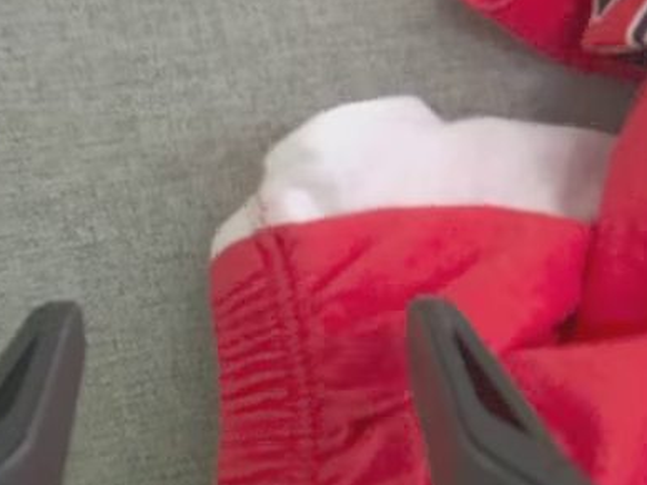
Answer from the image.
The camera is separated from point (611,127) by 16.8 cm.
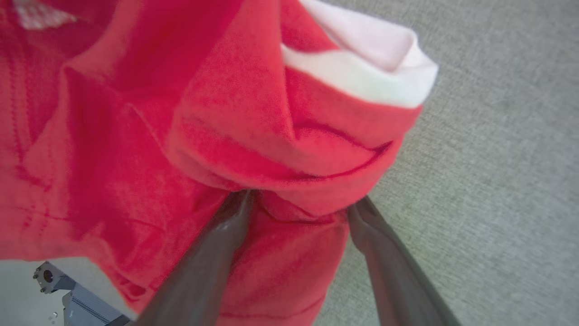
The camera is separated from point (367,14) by 8.9 cm.
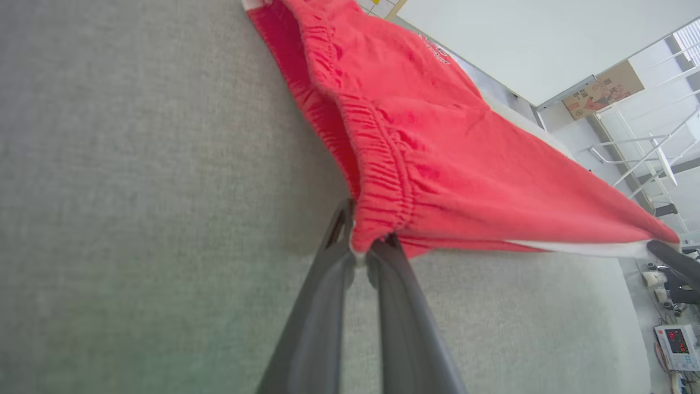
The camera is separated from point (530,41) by 107.4 cm.
